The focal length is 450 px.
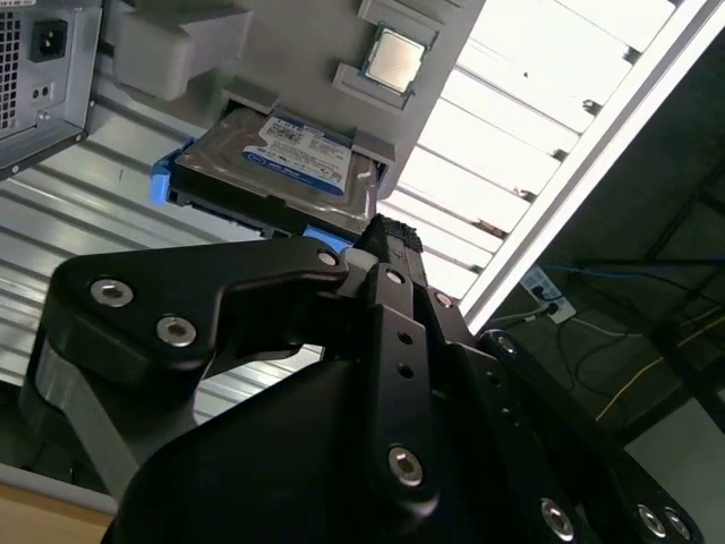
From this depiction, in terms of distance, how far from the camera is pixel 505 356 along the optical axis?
11.1 centimetres

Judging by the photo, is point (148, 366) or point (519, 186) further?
point (519, 186)

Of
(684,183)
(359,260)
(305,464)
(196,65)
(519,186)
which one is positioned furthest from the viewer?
(684,183)

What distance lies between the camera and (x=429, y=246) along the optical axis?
0.406m

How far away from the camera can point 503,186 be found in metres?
0.373

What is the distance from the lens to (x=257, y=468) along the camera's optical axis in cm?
6.1

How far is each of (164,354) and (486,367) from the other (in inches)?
2.51

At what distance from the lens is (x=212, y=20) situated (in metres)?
0.239

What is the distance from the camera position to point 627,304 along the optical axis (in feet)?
4.617

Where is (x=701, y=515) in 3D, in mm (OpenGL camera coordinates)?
(1092, -784, -1424)

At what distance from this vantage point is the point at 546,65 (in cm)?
32.1

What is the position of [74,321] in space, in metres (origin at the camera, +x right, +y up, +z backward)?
(-0.043, -0.008, -0.067)

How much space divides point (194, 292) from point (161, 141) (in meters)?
0.330

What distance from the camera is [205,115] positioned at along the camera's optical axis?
1.131 feet

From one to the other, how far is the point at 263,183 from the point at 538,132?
9.16 inches

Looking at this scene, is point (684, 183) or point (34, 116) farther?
point (684, 183)

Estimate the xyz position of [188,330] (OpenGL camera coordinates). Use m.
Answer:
(-0.028, -0.010, -0.072)

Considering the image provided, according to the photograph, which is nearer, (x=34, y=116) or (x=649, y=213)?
(x=34, y=116)

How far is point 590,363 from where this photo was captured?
156.5 centimetres

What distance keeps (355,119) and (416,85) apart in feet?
0.167

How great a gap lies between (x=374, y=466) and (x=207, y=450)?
0.023 m

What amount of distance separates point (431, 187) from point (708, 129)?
45.54 inches

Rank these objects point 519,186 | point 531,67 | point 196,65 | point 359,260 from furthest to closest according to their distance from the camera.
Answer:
point 519,186 → point 531,67 → point 196,65 → point 359,260
